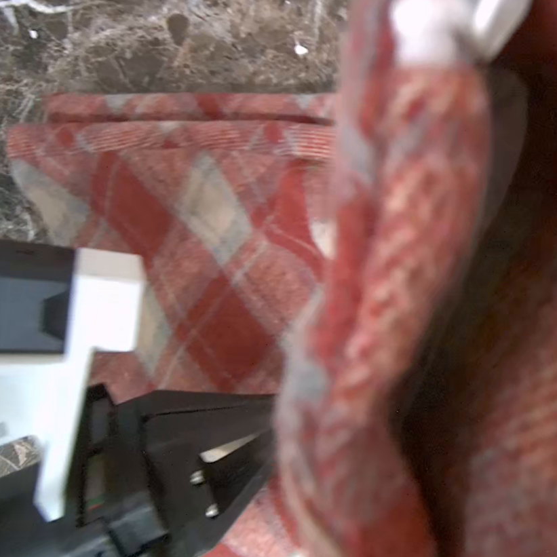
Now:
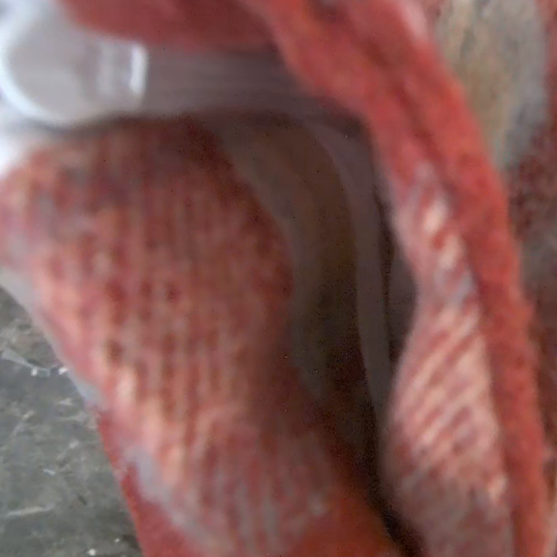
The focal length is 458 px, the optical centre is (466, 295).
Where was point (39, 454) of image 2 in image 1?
[122, 379]
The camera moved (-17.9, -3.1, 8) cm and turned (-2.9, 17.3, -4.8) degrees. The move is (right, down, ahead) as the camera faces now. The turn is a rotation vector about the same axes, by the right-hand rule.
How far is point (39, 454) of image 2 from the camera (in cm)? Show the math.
In image 1: (122, 379)
Lens distortion: small, but non-square pixels can throw off triangulation
Estimated depth: about 14.6 cm
